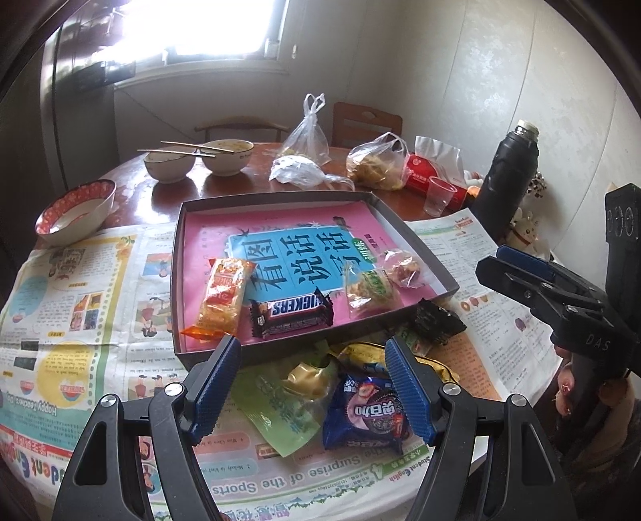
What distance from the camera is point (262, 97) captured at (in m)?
1.028

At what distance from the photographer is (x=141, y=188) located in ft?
1.261

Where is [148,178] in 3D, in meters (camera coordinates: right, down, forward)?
(-0.366, -0.211, 0.421)

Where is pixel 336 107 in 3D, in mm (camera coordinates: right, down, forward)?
(102, -830, 1027)

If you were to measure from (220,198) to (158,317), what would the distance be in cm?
18.2

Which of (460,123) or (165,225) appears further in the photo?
(460,123)

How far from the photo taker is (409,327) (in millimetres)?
230

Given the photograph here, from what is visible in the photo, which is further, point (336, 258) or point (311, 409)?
point (336, 258)

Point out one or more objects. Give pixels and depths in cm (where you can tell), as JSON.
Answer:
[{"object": "pale green wrapper", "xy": [277, 409], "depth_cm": 17.5}, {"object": "red-patterned bowl", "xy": [74, 211]}, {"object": "clear-wrapped red-brown sweet", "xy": [401, 267]}, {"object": "shallow grey tray", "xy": [281, 352], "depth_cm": 19.4}, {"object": "blue cookie pack", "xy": [367, 415], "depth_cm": 16.2}, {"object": "orange rice-cracker pack", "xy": [222, 295], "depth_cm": 20.5}]

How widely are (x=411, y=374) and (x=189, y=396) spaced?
0.267 feet

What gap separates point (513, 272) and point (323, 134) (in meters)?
0.514

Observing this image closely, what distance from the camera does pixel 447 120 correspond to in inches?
34.41

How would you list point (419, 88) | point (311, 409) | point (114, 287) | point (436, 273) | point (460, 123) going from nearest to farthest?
point (311, 409), point (114, 287), point (436, 273), point (460, 123), point (419, 88)

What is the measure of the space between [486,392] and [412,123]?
1328 mm

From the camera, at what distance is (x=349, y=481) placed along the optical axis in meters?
0.137

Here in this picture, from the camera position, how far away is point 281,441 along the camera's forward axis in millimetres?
149

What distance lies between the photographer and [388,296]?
0.768 feet

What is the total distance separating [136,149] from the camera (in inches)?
36.26
